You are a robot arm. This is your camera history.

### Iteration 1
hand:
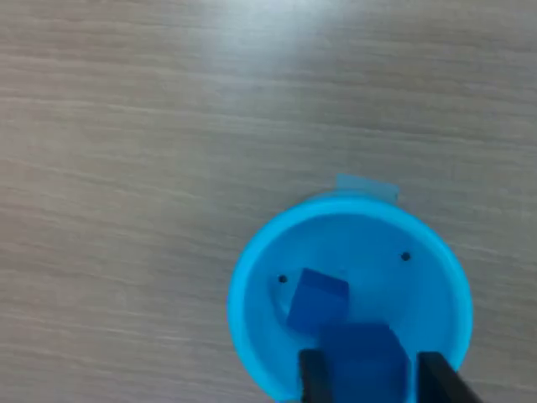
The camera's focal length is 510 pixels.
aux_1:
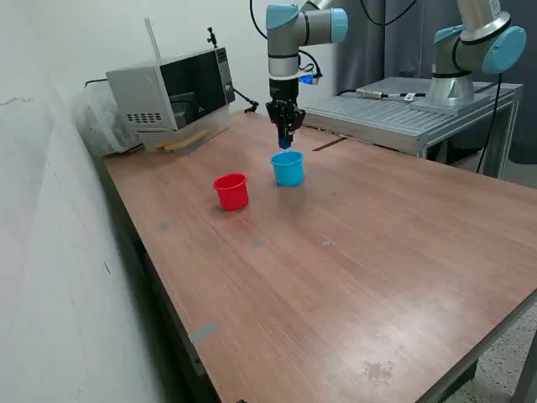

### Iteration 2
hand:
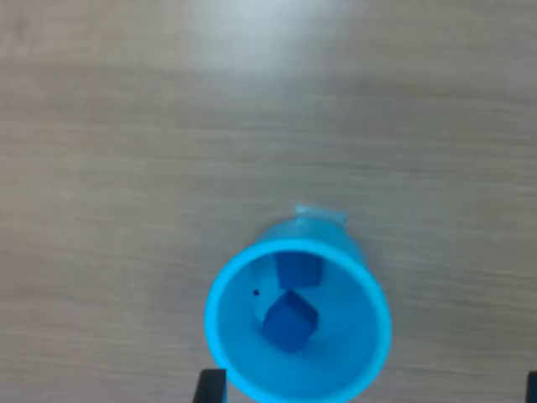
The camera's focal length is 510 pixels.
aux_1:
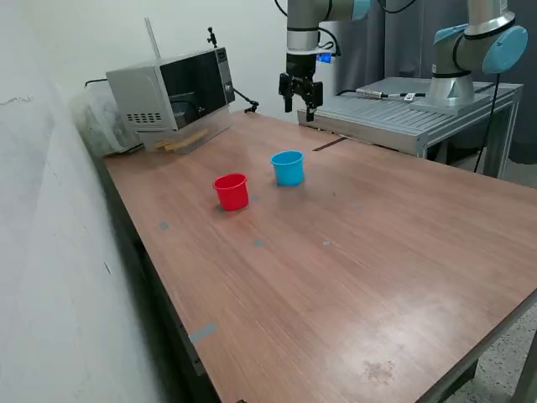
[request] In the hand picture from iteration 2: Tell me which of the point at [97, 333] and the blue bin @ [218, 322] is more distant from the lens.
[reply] the point at [97, 333]
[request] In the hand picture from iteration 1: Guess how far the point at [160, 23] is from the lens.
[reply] approx. 0.274 meters
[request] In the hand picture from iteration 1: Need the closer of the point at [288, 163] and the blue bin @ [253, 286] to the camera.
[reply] the blue bin @ [253, 286]
